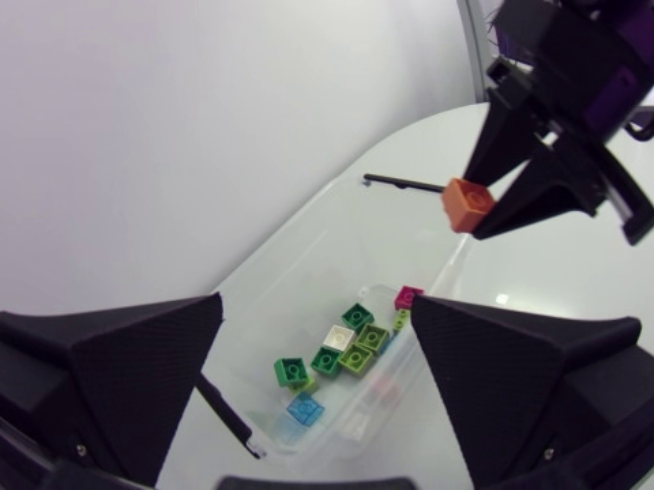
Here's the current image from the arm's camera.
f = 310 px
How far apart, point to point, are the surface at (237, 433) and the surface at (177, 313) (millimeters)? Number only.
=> 150
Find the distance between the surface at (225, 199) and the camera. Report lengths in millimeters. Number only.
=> 564
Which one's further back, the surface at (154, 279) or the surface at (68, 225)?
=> surface at (154, 279)
